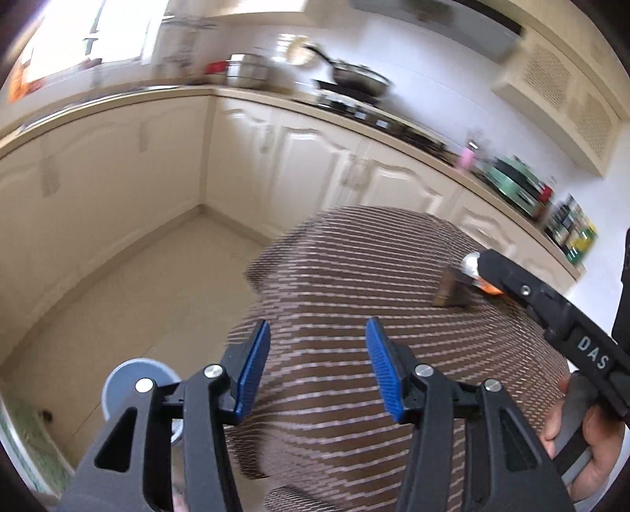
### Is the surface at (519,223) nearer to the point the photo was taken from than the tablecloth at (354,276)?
Nope.

